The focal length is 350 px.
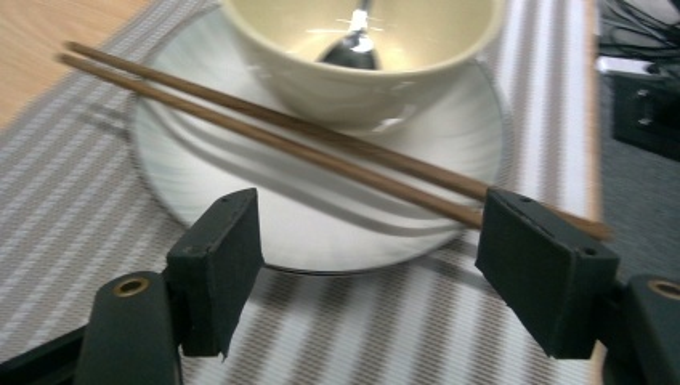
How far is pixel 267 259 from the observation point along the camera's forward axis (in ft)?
0.429

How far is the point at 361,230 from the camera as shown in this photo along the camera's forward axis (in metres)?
0.161

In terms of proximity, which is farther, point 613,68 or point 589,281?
point 613,68

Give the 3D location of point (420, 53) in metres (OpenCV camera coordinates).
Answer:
(0.046, -0.077, 0.194)

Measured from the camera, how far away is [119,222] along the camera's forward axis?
16.2 centimetres

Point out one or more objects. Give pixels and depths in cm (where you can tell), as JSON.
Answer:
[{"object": "cream bowl", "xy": [356, 98], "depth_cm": 13.1}, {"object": "metal spoon", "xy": [353, 44], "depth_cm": 17.7}, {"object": "white plate", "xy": [231, 185]}]

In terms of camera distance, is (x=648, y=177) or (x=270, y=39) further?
(x=648, y=177)

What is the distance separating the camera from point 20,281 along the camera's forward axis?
14.6cm

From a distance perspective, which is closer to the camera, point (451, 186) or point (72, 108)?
point (451, 186)

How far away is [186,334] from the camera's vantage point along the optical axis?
70mm

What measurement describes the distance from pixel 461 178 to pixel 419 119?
0.066 m

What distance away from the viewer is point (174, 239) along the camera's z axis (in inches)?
6.29

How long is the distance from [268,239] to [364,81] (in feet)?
0.256

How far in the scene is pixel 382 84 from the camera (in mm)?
122

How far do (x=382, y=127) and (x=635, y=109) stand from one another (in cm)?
131.8

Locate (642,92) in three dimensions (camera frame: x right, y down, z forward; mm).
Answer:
(988, -326, 1129)

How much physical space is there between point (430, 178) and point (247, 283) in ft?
0.291

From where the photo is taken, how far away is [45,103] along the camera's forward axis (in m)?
0.191
